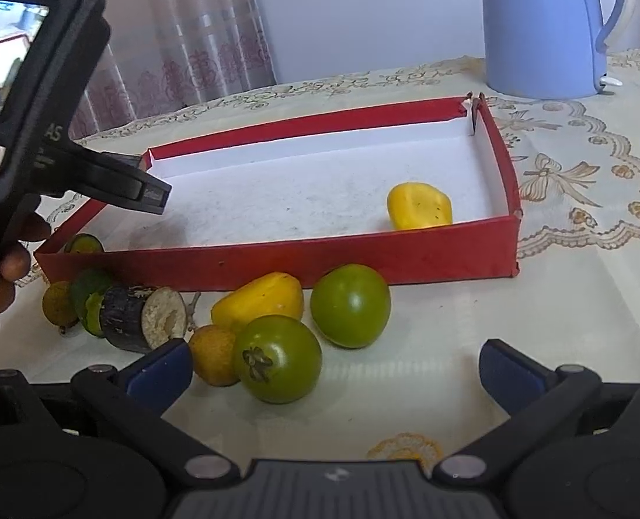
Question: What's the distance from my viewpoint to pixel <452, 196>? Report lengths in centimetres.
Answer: The depth is 26.7cm.

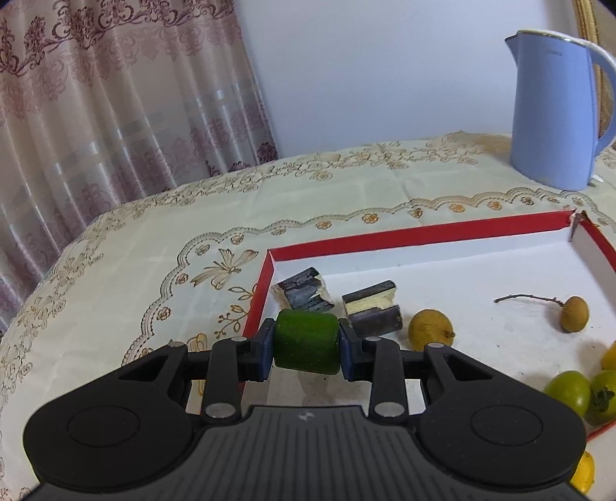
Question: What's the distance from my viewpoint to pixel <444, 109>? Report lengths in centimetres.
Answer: The depth is 89.4cm.

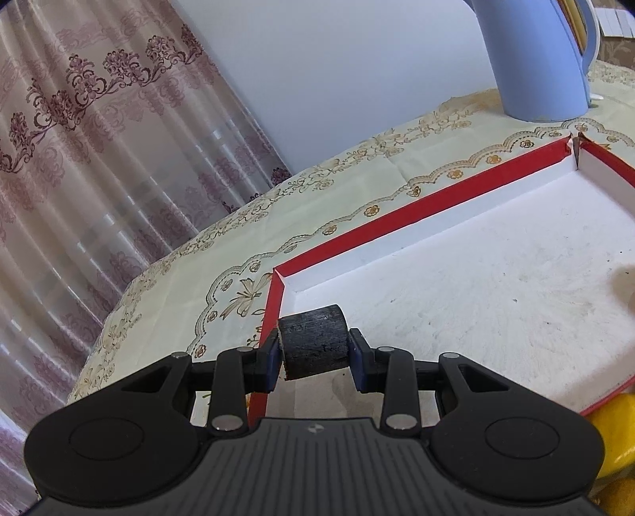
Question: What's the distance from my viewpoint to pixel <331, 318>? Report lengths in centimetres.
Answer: The depth is 13.5cm.

